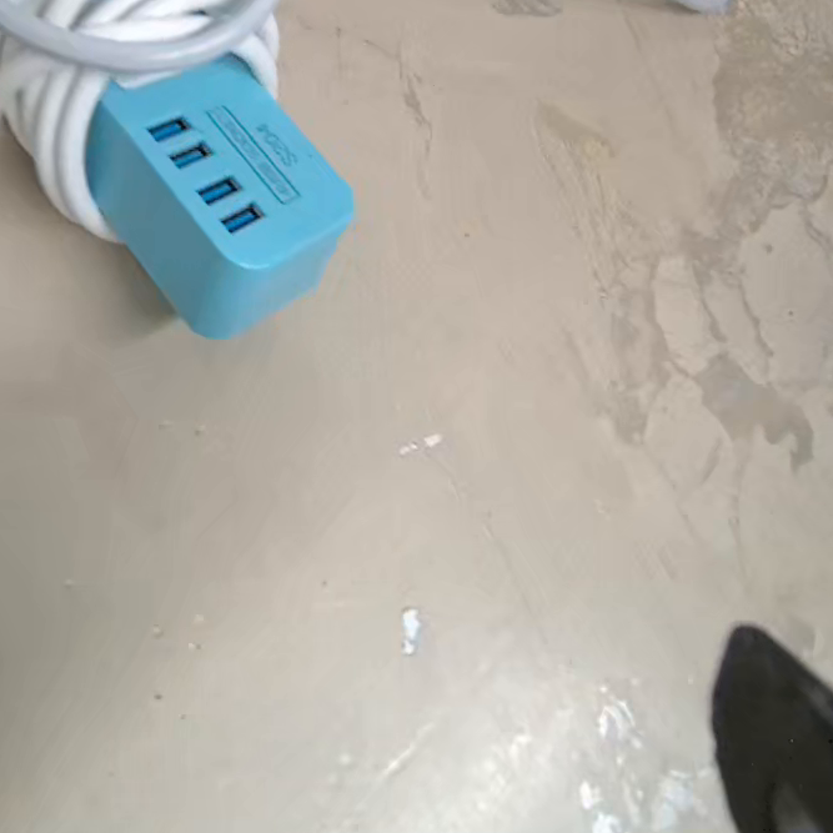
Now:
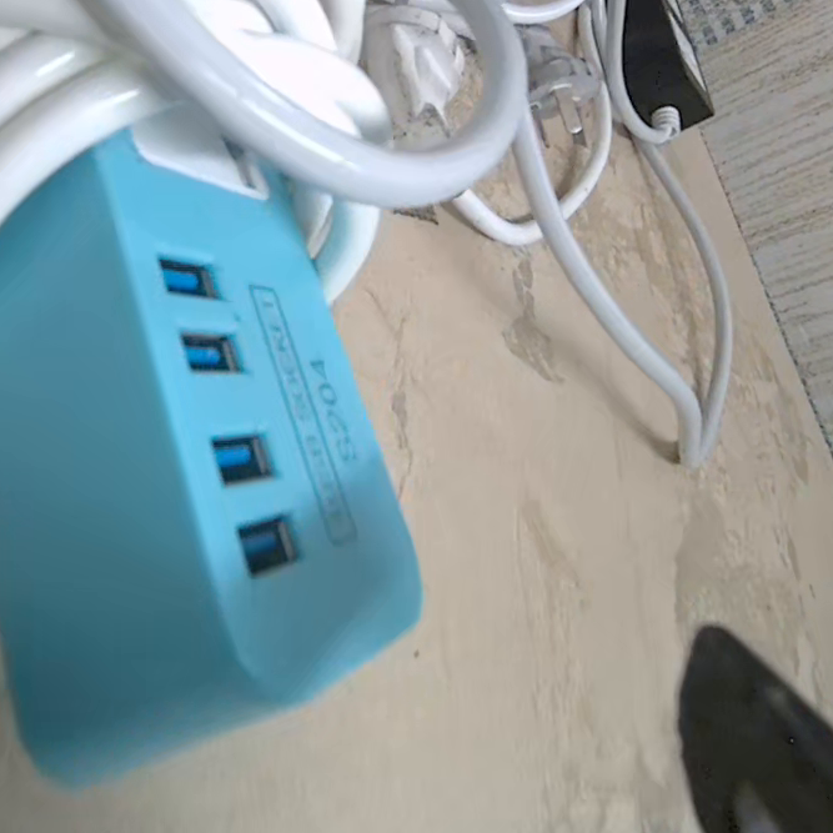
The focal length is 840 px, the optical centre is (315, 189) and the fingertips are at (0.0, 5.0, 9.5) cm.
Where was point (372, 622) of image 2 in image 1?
[324, 224]
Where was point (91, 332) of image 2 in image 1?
[132, 172]
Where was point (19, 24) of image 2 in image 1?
[42, 73]
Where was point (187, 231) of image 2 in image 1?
[160, 108]
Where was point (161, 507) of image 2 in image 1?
[187, 227]
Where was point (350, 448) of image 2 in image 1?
[291, 157]
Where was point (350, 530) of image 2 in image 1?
[294, 193]
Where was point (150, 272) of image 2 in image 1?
[144, 137]
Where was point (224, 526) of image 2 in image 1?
[213, 222]
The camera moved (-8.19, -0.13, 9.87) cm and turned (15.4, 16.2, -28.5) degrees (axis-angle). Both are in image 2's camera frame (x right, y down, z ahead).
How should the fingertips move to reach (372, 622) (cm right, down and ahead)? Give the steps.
Same point in image 1: (324, 224)
Lens distortion: small
Without the rotation = (324, 224) rotated by (-15.4, -16.2, 28.5) degrees = (5, 394)
Shift in x = 5 − 372 = -367 px
Pixels from centre = 5 − 315 = -310 px
Depth = (focal length × move right − pixels from centre × move ahead) ÷ shift = (840 × (-8.19) − (-310) × 9.87) ÷ (-367) = (-6879.6 − (-3059.7)) ÷ (-367) = -3819.9 ÷ (-367) = 10.4 cm
Right of the camera ≈ 0.7 cm
Down from the camera ≈ 5.0 cm
From the fingertips = (right, down, depth) − fingertips = (0.7, 5.0, 10.4) − (0.0, 5.0, 9.5) = (0.7, 0.0, 0.9) cm
Between the fingers? maybe
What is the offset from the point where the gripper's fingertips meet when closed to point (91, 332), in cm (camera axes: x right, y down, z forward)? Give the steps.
Same point in image 1: (132, 172)
Lens distortion: small
Without the rotation = (132, 172) rotated by (-15.4, -16.2, 28.5) degrees = (-161, 243)
Shift in x = -161 − 91 = -252 px
Pixels from centre = -161 − 315 = -476 px
Depth = (focal length × move right − pixels from centre × move ahead) ÷ shift = (840 × (-8.19) − (-476) × 9.87) ÷ (-252) = (-6879.6 − (-4698.12)) ÷ (-252) = -2181.48 ÷ (-252) = 8.7 cm
Right of the camera = (x − centre x) × depth ÷ focal length = (91 − 315) × 8.7 ÷ 840 = -2.3 cm
Down from the camera = (y − centre y) × depth ÷ focal length = (332 − 189) × 8.7 ÷ 840 = 1.5 cm
From the fingertips = (right, down, depth) − fingertips = (-2.3, 1.5, 8.7) − (0.0, 5.0, 9.5) = (-2.3, -3.5, -0.8) cm
Between the fingers? no
